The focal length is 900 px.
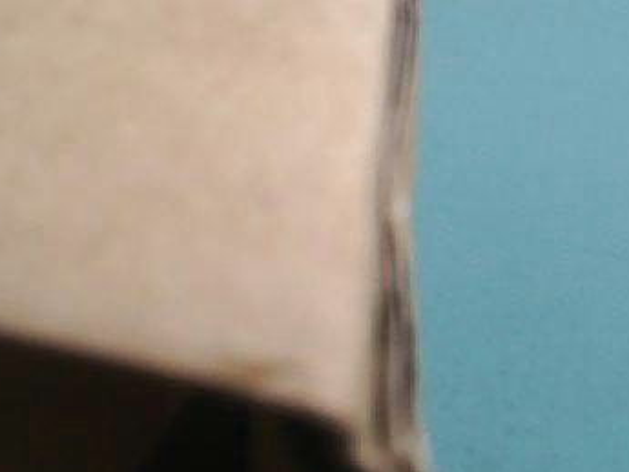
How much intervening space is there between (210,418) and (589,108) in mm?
263

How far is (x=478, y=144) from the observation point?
308 mm

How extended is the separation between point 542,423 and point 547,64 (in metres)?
0.14

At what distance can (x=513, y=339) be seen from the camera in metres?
0.27

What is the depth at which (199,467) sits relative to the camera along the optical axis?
91 millimetres

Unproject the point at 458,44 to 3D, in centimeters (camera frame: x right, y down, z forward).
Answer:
(5.3, -7.1, 33.3)

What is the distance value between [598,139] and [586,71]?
0.03m

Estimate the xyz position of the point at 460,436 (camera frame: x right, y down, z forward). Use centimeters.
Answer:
(3.9, 5.3, 24.8)

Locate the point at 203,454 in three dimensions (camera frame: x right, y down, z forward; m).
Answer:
(-0.011, 0.022, 0.093)

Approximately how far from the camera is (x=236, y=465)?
0.303ft

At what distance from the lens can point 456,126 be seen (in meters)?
0.31

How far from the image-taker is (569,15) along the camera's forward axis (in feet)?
1.17

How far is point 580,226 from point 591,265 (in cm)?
1.4

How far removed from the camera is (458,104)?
31.6 cm

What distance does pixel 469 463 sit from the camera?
0.24 m

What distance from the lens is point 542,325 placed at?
274 millimetres

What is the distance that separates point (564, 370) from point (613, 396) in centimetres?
1.5
